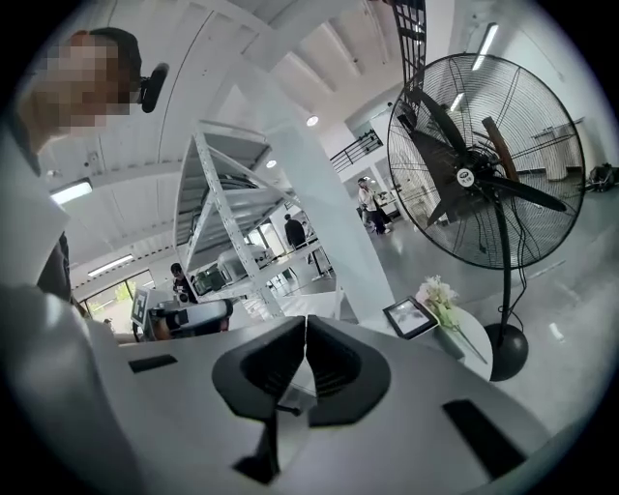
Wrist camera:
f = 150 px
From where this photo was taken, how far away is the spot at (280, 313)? 21.4 in
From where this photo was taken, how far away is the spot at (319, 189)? 30.0 in
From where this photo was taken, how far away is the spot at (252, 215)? 43.9 in
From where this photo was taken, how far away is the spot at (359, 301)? 32.9 in
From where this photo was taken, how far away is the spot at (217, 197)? 20.0 in
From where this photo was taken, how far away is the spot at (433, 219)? 22.3 in
